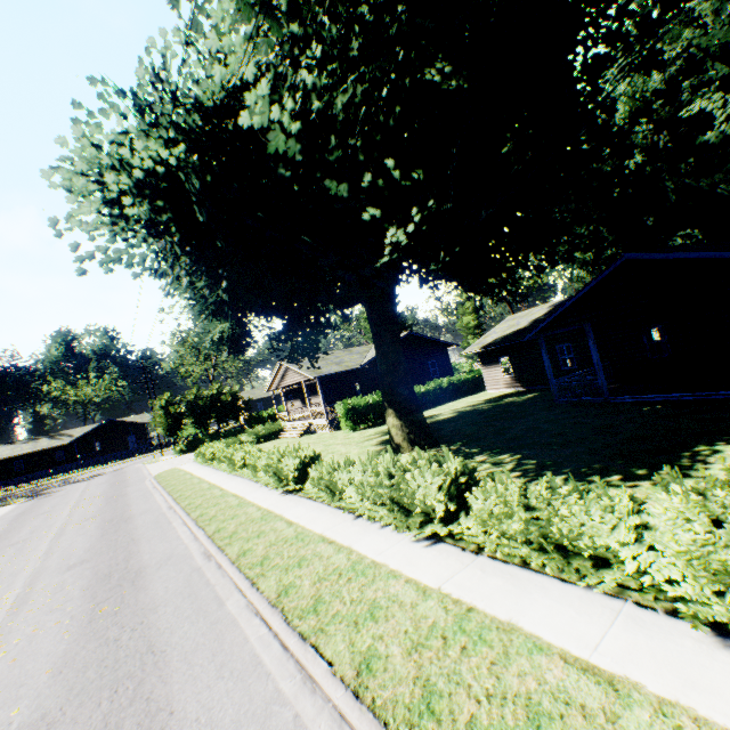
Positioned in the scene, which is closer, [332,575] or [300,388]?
[332,575]

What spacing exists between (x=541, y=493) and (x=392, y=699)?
154 inches

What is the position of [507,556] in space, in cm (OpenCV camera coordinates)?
(239, 321, 613)

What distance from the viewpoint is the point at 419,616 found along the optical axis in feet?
17.0

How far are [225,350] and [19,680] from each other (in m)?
12.6

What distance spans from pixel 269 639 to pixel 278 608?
565 millimetres

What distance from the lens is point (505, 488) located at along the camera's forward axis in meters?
6.83

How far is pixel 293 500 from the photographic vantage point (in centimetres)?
1237

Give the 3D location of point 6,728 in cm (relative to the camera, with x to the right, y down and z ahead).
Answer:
(-499, 505, 507)

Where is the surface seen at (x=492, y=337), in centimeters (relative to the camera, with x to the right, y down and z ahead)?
(1009, -222, 2897)

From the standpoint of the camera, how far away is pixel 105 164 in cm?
1039

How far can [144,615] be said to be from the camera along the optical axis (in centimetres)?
728

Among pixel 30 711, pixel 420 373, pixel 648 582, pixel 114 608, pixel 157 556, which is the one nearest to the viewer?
pixel 648 582

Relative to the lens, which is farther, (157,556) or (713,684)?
(157,556)

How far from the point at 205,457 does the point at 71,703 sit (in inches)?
844

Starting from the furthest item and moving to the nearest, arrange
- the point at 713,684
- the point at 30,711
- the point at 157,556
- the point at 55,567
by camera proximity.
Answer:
the point at 55,567 > the point at 157,556 > the point at 30,711 > the point at 713,684

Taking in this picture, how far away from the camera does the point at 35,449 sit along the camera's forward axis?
2260 inches

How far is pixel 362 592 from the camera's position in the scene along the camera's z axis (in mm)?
6090

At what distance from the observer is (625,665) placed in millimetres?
3732

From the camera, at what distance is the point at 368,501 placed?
9461 mm

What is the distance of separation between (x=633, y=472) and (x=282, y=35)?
11.4 m

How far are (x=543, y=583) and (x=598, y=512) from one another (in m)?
1.29

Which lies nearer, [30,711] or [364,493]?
[30,711]
